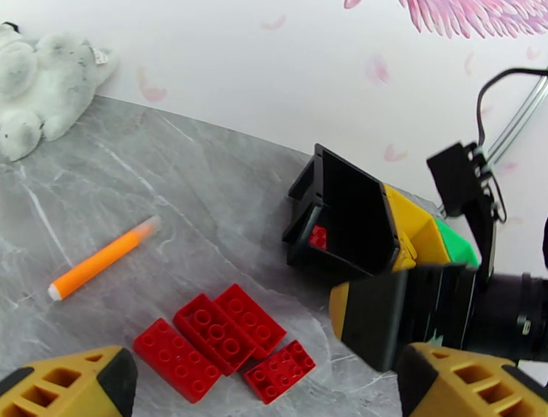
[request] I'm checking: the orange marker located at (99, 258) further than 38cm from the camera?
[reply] no
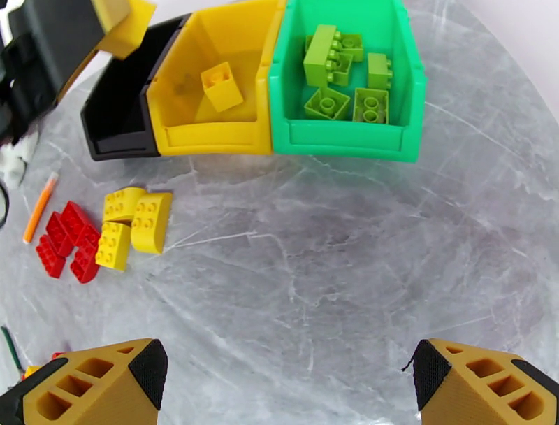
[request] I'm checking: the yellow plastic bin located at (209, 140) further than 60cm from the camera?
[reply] no
